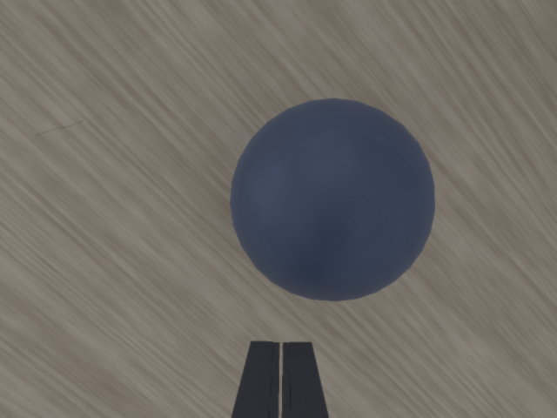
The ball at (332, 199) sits 8 centimetres from the camera.
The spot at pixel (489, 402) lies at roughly 17 centimetres from the camera.
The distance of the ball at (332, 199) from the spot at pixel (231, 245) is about 8 centimetres.
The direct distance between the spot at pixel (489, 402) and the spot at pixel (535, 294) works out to 6 centimetres.
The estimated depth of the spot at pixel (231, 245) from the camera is 15 centimetres.
